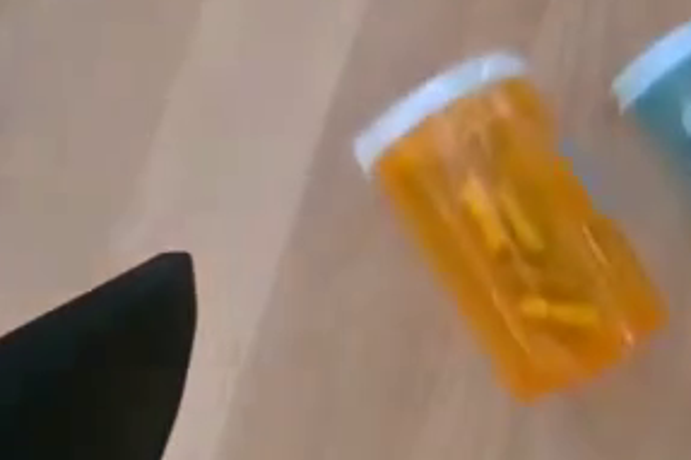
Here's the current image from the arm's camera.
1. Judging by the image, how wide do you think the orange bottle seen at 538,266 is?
35mm
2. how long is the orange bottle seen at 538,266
67mm
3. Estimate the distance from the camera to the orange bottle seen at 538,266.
156mm
